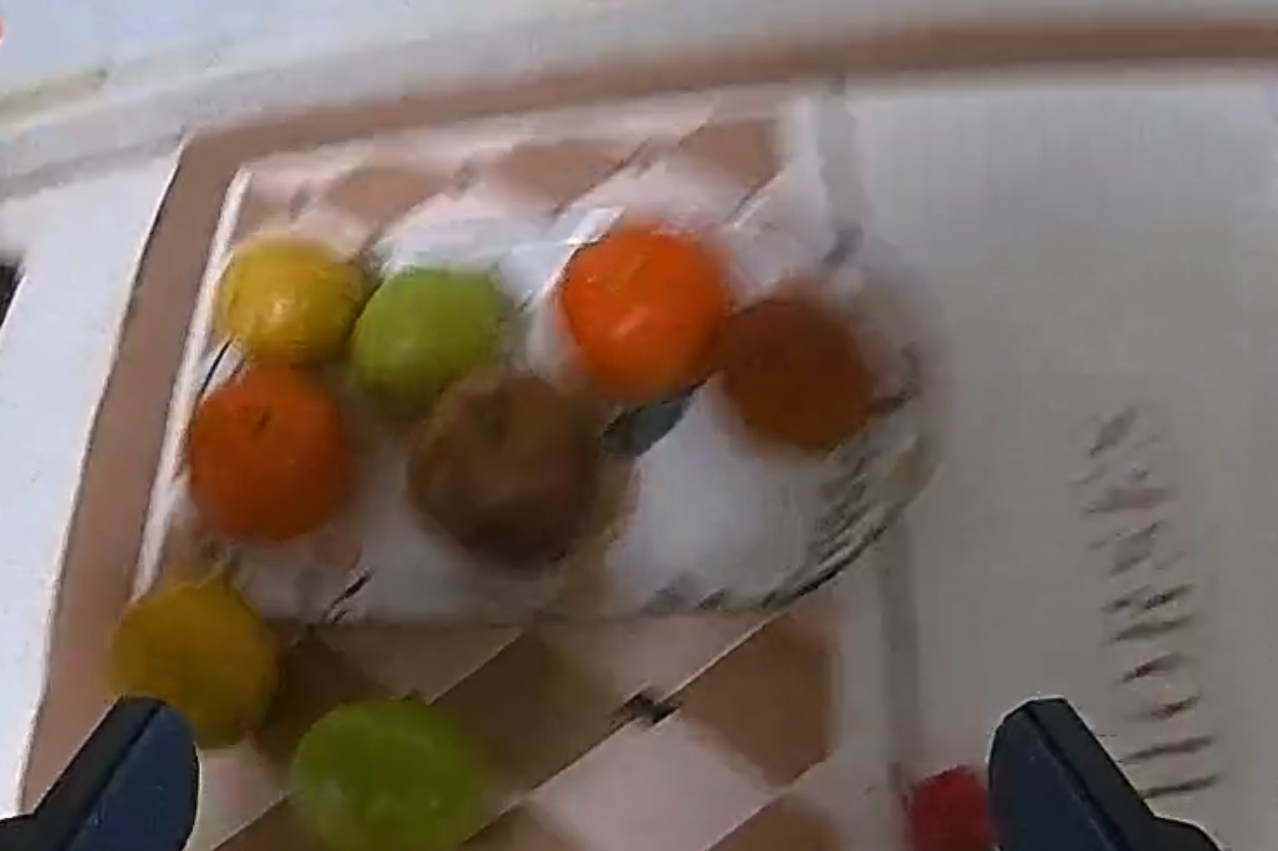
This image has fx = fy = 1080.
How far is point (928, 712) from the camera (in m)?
0.323
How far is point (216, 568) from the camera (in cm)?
40.2
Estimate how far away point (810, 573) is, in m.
0.328
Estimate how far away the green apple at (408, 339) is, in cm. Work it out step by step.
Physical span ~ 6.2 cm
Edges: (353, 376), (497, 282)
Span in the image = sqrt((497 - 353)**2 + (376 - 282)**2) = 172 px
Depth = focal length * physical span / span in the image = 1080 * 6.2 / 172 = 38.9 cm
